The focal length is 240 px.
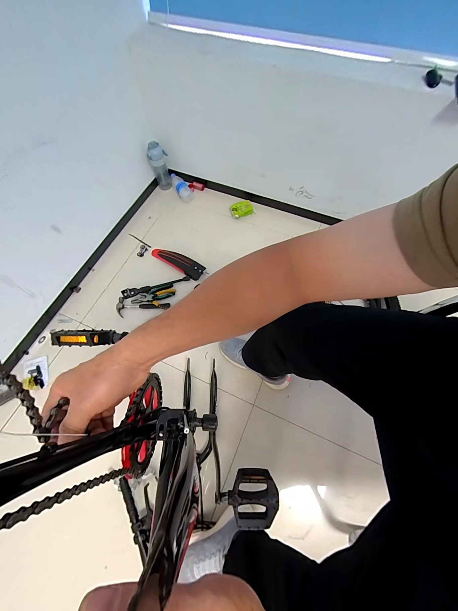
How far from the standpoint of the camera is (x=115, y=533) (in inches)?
28.76

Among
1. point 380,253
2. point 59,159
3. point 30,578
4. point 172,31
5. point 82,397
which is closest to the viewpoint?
point 380,253

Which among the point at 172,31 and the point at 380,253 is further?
the point at 172,31

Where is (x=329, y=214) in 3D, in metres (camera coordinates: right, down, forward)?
(0.492, -0.445, 1.161)

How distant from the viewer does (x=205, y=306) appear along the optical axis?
0.28 metres

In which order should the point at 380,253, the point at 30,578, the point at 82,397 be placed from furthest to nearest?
1. the point at 30,578
2. the point at 82,397
3. the point at 380,253

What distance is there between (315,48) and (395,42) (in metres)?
0.27

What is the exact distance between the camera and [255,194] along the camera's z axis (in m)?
1.23

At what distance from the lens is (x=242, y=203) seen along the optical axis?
1.24m

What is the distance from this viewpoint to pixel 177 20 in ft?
2.40

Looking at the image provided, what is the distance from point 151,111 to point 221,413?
1.30 meters

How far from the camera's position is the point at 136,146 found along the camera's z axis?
1091 mm

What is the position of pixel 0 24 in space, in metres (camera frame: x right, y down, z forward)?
(-0.683, -0.837, 0.706)

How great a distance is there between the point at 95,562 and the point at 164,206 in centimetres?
141.1

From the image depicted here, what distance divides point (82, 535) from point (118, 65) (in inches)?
61.51

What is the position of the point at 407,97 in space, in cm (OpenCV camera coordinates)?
(52.4, -60.8, 69.2)

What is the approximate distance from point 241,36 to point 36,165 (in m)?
0.78

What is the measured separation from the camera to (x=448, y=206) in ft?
0.57

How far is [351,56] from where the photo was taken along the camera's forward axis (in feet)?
2.29

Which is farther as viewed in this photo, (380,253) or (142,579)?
(380,253)

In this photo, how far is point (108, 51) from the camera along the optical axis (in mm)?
821

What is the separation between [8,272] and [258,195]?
109.4 cm

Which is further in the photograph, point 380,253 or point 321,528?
point 321,528
